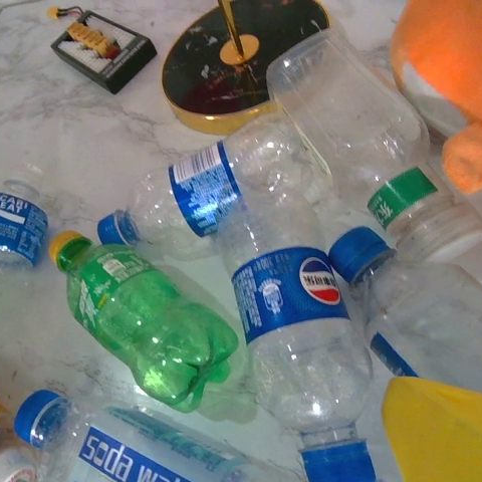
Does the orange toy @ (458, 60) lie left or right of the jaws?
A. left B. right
B.
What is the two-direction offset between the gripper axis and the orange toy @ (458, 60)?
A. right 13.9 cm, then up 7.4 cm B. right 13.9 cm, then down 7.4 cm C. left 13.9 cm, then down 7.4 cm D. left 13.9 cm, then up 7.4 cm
A.
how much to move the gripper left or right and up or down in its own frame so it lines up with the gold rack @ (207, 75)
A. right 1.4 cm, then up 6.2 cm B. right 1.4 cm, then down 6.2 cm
A.
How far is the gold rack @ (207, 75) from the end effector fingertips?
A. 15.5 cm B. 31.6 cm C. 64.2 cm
B.
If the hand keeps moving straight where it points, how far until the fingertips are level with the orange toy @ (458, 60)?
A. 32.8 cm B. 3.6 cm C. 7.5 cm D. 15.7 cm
D.
